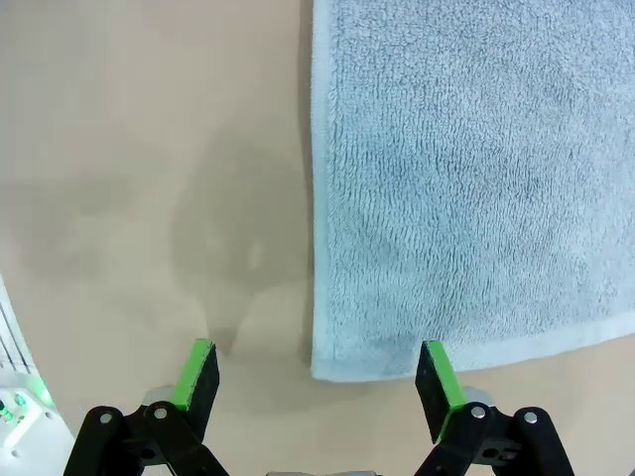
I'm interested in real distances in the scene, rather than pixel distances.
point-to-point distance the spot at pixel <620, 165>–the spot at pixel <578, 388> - 141 mm
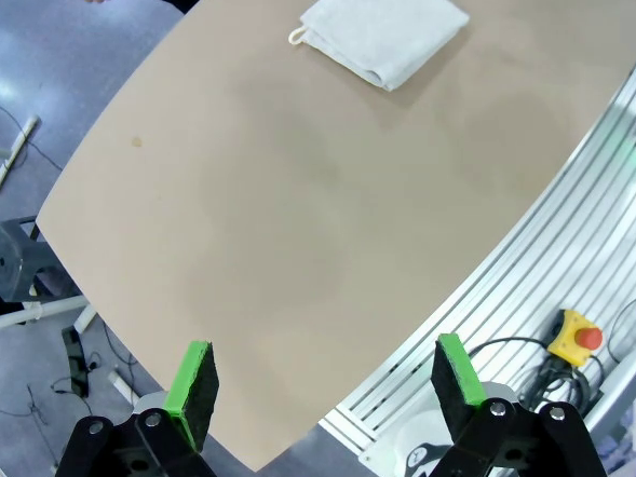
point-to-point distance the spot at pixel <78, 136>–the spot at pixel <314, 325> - 1653 mm
